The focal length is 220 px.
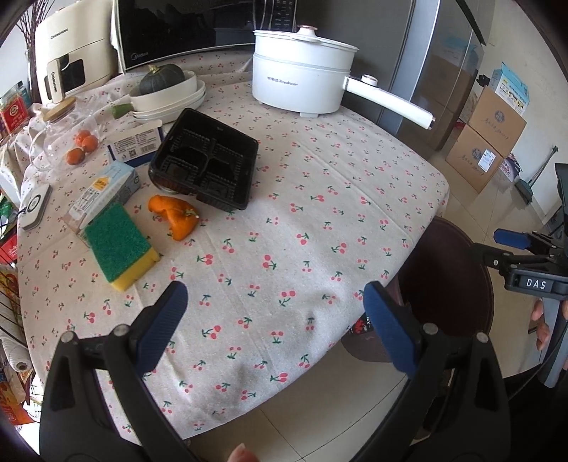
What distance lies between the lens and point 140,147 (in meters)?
0.27

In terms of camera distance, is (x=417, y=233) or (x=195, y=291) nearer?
(x=195, y=291)

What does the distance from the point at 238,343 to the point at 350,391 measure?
16.30 inches

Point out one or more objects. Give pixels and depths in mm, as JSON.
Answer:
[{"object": "cherry-print cloth-covered worktop", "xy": [319, 199], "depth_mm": 270}, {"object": "black square four-compartment plastic tray", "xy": [206, 157], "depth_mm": 239}, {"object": "long handle", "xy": [390, 103], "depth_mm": 357}, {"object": "orange peel scrap", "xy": [175, 216], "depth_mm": 213}, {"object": "green-and-yellow sponge", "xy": [121, 245], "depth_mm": 180}]

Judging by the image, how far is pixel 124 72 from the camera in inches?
12.48

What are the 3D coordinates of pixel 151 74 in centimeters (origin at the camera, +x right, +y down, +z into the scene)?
(-25.8, -31.2, 32.2)

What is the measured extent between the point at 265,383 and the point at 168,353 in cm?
9.3

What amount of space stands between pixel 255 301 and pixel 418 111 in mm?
458

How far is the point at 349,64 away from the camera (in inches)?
14.01

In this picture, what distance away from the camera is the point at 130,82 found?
35.4 cm

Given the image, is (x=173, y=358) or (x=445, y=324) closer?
(x=173, y=358)

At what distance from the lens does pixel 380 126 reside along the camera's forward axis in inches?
21.91

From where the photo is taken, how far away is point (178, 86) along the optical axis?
32.6cm

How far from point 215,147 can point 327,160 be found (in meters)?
0.17

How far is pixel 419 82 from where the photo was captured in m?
0.38

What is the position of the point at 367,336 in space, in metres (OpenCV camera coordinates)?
(0.166, 0.200, 0.325)

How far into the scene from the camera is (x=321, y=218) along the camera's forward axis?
25.1 centimetres

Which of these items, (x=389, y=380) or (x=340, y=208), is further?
(x=389, y=380)
